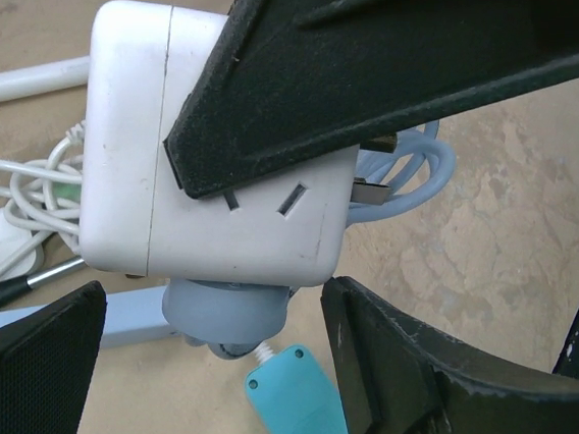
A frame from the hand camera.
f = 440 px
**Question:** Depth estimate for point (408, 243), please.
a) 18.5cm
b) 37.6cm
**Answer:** b

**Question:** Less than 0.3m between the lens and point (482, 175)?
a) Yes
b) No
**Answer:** b

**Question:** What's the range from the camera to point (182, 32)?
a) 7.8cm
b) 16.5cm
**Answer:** a

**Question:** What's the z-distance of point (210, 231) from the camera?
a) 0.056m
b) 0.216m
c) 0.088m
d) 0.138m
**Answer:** c

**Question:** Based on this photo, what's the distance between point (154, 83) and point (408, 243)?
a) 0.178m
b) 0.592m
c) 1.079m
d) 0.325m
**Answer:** d

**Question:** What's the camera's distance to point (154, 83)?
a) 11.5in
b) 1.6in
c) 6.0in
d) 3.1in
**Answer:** d

